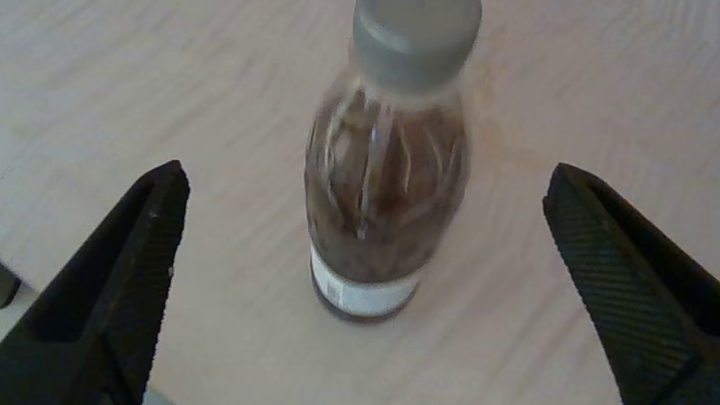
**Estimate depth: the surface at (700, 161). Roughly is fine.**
Around 15 inches

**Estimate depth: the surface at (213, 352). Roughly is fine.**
Around 12 inches

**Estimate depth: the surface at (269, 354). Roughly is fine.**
Around 12 inches

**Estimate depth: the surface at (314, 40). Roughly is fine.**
Around 16 inches

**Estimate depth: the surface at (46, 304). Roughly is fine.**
Around 3 inches

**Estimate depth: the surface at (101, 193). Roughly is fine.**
Around 14 inches

